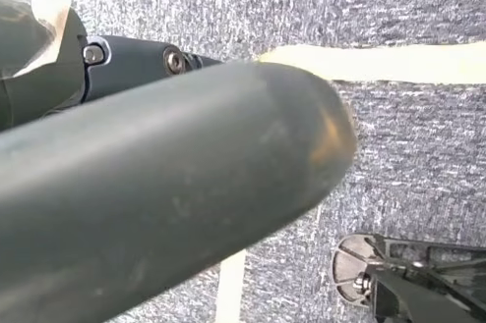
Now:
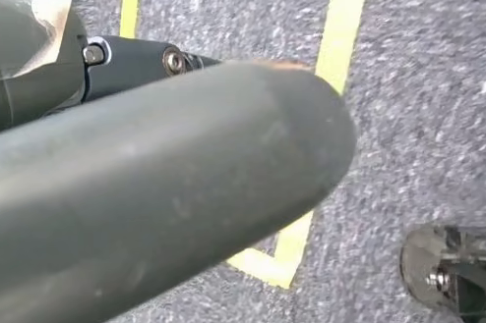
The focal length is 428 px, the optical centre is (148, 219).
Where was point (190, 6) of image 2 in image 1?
out of view
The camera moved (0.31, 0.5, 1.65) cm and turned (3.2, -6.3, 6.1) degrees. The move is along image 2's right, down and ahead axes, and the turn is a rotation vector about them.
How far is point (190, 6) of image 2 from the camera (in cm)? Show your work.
Same point in image 1: out of view, so can't triangulate
Depth ≈ 59.5 cm
